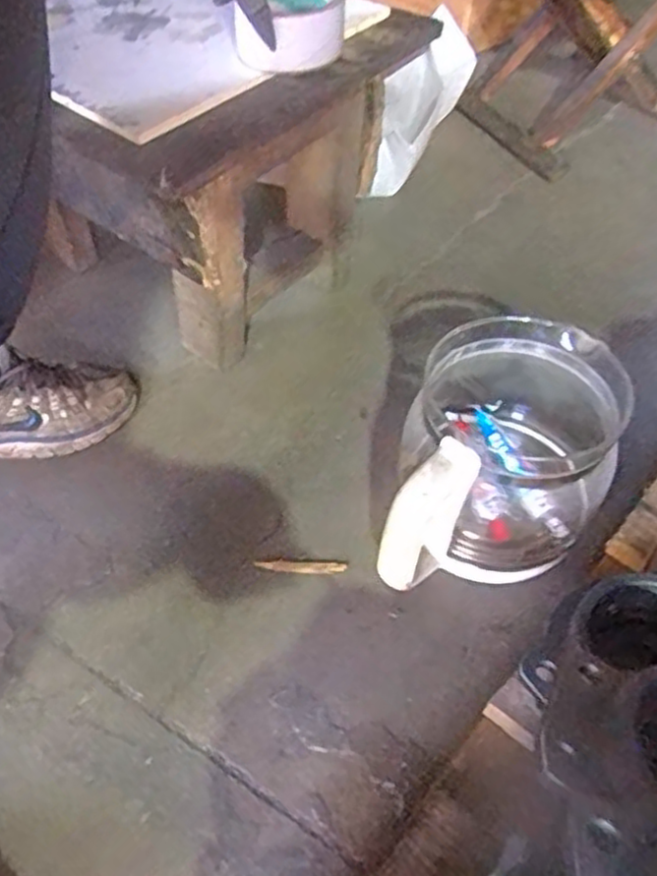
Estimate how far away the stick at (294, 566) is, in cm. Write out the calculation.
Opposite edges: (253, 565), (347, 568)
Actual size ≈ 8.1 cm
Size in the image = √((347 - 253)² + (568 - 565)²) = 94 px
Focal length ≈ 720 px
Distance from the camera = focal length × actual size / size in the image = 720 × 8.1 / 94 = 62.0 cm
